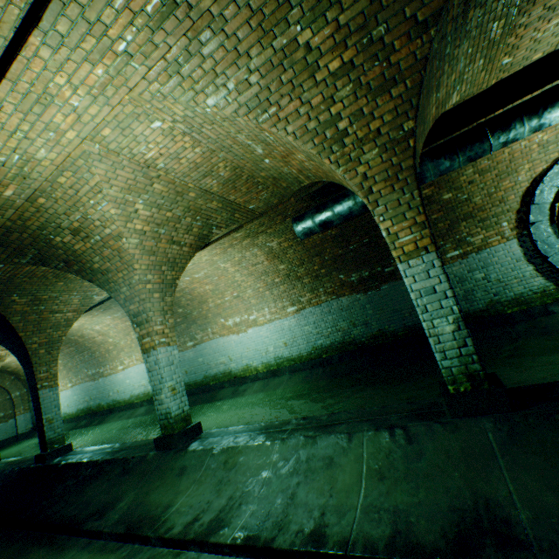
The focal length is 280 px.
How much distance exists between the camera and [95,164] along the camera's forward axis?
12.4ft

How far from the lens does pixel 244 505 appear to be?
3229 mm

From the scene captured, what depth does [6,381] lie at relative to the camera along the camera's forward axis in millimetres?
17844

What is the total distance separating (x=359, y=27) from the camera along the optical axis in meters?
2.71

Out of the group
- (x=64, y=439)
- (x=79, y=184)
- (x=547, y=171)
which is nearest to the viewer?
(x=79, y=184)

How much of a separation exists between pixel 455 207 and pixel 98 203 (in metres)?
7.90

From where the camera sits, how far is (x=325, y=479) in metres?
3.11

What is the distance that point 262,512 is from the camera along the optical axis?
302 cm

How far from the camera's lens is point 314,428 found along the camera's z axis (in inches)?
157

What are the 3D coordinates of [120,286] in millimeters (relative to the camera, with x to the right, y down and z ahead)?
(-3133, 147, 5523)

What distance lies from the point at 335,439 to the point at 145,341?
4011 mm

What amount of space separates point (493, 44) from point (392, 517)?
585cm

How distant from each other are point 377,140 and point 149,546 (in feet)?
17.9

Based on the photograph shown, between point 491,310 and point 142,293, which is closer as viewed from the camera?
point 142,293

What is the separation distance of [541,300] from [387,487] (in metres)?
6.58

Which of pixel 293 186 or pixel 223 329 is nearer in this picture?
pixel 293 186

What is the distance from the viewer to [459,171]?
22.1 ft

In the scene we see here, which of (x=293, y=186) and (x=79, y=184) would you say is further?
(x=293, y=186)

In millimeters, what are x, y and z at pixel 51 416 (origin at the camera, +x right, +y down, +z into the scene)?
(-6226, 3741, 7648)

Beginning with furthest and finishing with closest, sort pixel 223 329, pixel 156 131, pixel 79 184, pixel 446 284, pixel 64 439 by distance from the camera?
pixel 223 329, pixel 64 439, pixel 79 184, pixel 156 131, pixel 446 284

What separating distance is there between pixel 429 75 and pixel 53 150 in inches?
173

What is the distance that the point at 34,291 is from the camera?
7117mm

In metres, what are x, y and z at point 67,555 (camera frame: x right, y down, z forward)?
(-2.73, 3.57, 3.61)
